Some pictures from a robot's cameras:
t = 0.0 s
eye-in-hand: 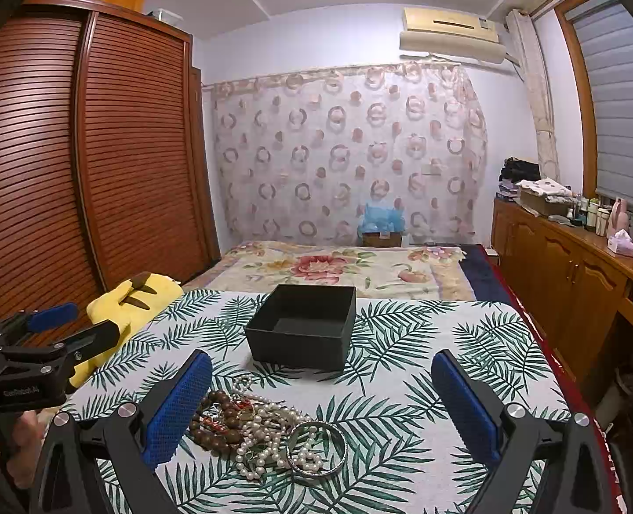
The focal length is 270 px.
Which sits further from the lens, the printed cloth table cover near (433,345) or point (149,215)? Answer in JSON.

{"result": "point (149,215)"}

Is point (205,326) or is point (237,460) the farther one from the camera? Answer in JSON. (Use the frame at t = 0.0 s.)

{"result": "point (205,326)"}

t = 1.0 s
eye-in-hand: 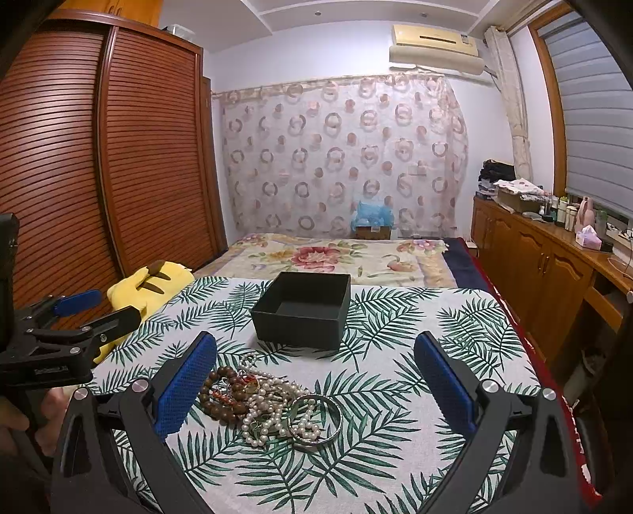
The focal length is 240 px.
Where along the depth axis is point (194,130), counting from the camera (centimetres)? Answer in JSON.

{"result_cm": 114.6}

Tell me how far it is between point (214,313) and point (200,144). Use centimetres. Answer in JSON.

{"result_cm": 124.3}

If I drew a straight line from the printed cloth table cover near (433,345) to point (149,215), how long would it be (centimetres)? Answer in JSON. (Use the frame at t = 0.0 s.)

{"result_cm": 119.5}

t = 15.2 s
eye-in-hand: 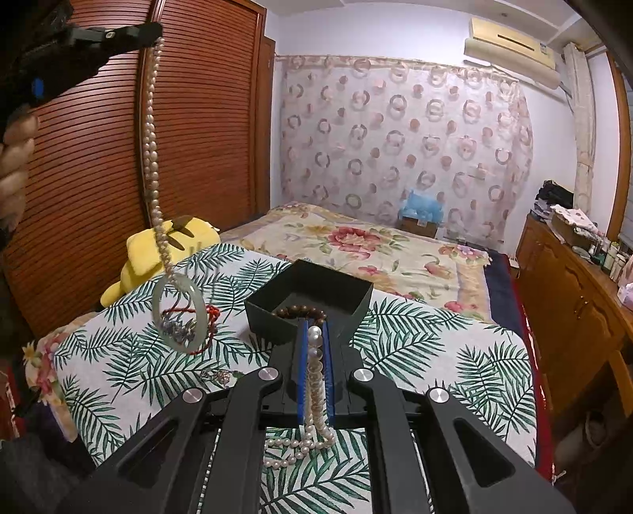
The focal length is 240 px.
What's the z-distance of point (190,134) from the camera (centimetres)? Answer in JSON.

{"result_cm": 87.3}

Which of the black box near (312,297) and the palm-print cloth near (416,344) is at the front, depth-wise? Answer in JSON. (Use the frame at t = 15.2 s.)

{"result": "palm-print cloth"}

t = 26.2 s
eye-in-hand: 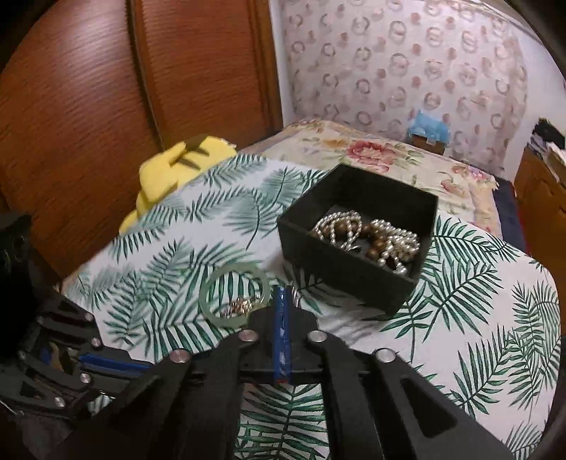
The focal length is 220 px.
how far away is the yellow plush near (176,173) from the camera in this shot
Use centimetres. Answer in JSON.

{"result_cm": 59.6}

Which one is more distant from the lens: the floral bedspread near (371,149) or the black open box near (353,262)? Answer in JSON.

{"result": "floral bedspread"}

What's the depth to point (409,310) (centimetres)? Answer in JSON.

{"result_cm": 16.9}

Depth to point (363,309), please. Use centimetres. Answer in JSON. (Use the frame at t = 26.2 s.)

{"result_cm": 18.0}

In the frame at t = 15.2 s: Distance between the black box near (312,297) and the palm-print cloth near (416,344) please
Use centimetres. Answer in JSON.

{"result_cm": 17.7}

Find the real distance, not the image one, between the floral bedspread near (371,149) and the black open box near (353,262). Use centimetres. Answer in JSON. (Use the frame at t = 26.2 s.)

{"result_cm": 110.7}

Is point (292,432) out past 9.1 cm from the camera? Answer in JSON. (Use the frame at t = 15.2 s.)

{"result": true}

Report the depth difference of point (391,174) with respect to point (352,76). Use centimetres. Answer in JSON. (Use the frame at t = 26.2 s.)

{"result_cm": -61.5}

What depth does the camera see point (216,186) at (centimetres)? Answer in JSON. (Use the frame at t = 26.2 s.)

{"result_cm": 35.8}

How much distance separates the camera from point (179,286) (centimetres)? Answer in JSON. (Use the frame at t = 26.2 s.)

{"result_cm": 21.9}

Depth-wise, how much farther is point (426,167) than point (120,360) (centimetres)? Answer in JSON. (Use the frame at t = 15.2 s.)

{"result_cm": 152.8}

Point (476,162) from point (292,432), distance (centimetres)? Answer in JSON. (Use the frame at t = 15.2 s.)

{"result_cm": 214.3}

